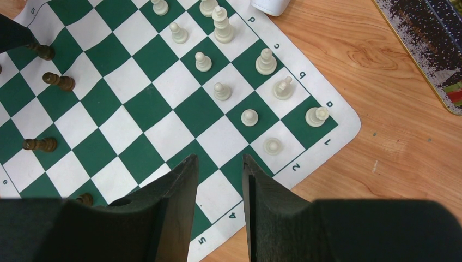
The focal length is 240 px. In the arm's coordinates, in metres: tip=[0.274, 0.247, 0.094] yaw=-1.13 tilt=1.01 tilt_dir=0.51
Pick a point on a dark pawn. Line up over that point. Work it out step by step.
Dark pawn: at (45, 144)
Where the gripper would land: (232, 161)
Gap right in the image ≈ -0.188 m
Gap up in the image ≈ 0.017 m
Image right, in the arm's axes = (cos(yaw), sin(yaw)) = (cos(-1.13), sin(-1.13)) = (0.427, -0.904)
Image up, in the arm's axes = (-sin(yaw), cos(yaw)) = (0.904, 0.427)
Move = gap right · image right + gap up · image up = -0.188 · (0.427, -0.904) + 0.017 · (0.904, 0.427) = (-0.065, 0.177) m
Goal = tip + move = (0.274, 0.247) + (-0.065, 0.177) = (0.209, 0.424) m
Distance to move = √((-0.065)² + 0.177²) = 0.189 m
Already lined up (within 0.02 m)? 0.189 ≥ 0.02, so no
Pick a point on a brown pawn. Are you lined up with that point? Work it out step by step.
Brown pawn: at (65, 82)
Where the gripper would land: (232, 161)
Gap right in the image ≈ -0.171 m
Gap up in the image ≈ 0.081 m
Image right, in the arm's axes = (cos(yaw), sin(yaw)) = (cos(-1.13), sin(-1.13)) = (0.427, -0.904)
Image up, in the arm's axes = (-sin(yaw), cos(yaw)) = (0.904, 0.427)
Move = gap right · image right + gap up · image up = -0.171 · (0.427, -0.904) + 0.081 · (0.904, 0.427) = (0.000, 0.189) m
Goal = tip + move = (0.274, 0.247) + (0.000, 0.189) = (0.274, 0.436) m
Distance to move = √(0.000² + 0.189²) = 0.189 m
Lined up (within 0.02 m)? 0.189 ≥ 0.02, so no
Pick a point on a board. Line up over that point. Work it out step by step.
Board: at (140, 115)
Where the gripper would land: (232, 161)
Gap right in the image ≈ -0.094 m
Gap up in the image ≈ 0.045 m
Image right, in the arm's axes = (cos(yaw), sin(yaw)) = (cos(-1.13), sin(-1.13)) = (0.427, -0.904)
Image up, in the arm's axes = (-sin(yaw), cos(yaw)) = (0.904, 0.427)
Move = gap right · image right + gap up · image up = -0.094 · (0.427, -0.904) + 0.045 · (0.904, 0.427) = (0.001, 0.104) m
Goal = tip + move = (0.274, 0.247) + (0.001, 0.104) = (0.275, 0.351) m
Distance to move = √(0.001² + 0.104²) = 0.104 m
Already lined up (within 0.02 m)? 0.104 ≥ 0.02, so no
